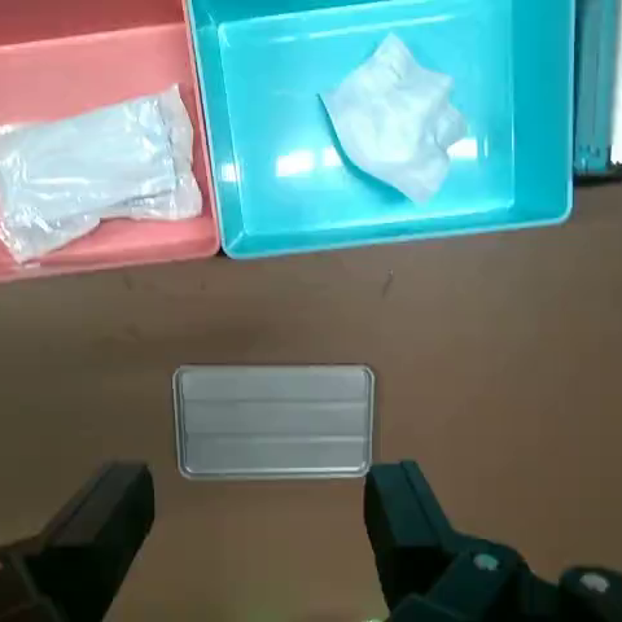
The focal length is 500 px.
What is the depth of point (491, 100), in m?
0.526
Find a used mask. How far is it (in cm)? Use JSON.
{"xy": [393, 115], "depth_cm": 51.0}
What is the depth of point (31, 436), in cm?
62.0
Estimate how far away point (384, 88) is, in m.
0.502
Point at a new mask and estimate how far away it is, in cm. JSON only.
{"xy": [88, 167], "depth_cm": 52.0}
